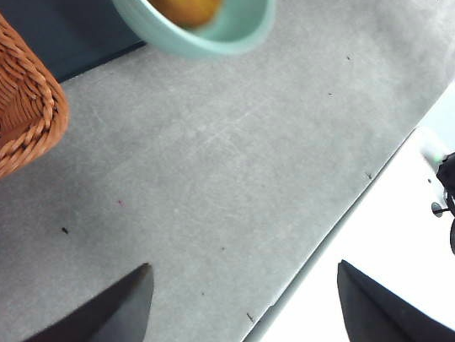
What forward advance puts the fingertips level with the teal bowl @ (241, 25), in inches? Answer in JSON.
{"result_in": 9.4}
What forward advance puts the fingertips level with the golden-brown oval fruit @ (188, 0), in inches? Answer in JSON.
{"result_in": 9.5}
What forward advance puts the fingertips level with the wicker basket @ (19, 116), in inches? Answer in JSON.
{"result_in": 5.6}
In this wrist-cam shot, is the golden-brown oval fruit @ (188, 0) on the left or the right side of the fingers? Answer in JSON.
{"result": "left"}
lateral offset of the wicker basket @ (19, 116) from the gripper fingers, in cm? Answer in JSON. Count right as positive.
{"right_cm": -14.7}
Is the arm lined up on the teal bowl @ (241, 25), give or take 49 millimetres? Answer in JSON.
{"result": false}
